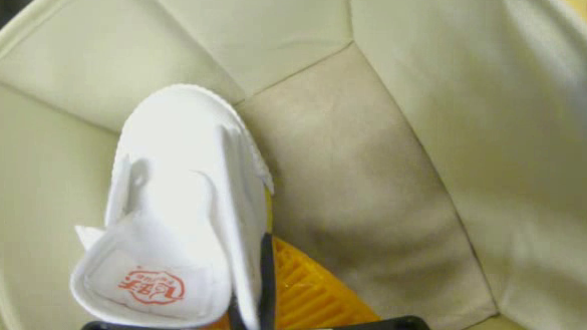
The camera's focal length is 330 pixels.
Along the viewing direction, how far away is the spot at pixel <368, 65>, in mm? 220 millimetres
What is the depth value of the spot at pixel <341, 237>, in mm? 198 millimetres
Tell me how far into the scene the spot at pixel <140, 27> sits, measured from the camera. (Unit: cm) 13.5 centimetres
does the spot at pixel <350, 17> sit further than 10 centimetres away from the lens yes
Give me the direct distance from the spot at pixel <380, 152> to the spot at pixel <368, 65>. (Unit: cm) 7.3 centimetres
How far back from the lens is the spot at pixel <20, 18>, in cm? 9.7 centimetres
